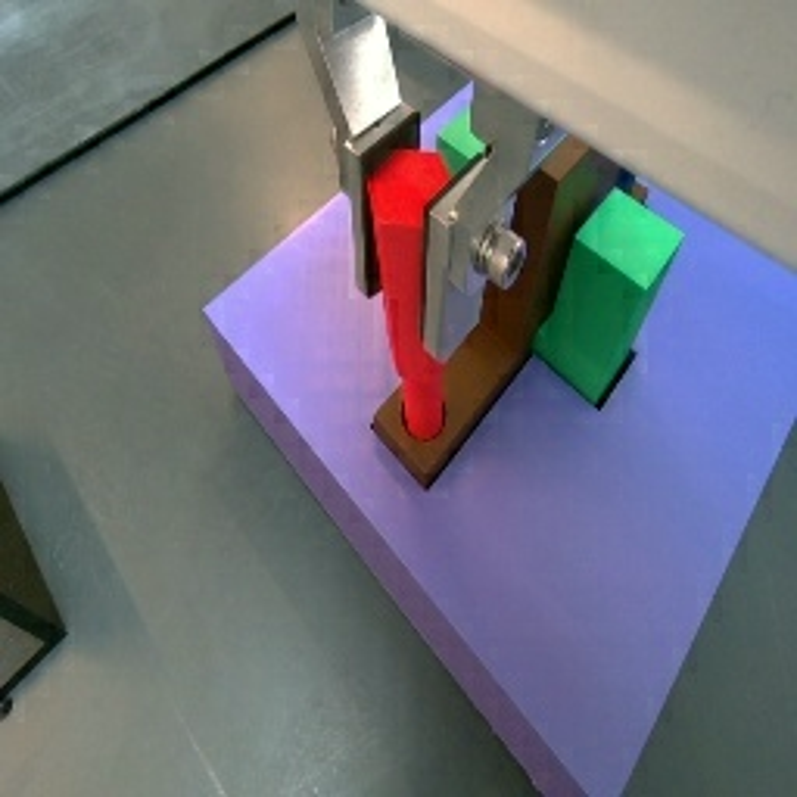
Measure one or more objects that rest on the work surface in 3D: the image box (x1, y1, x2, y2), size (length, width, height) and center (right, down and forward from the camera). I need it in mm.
green block: [532, 190, 682, 405]; [34, 33, 55]; [85, -29, 204] mm

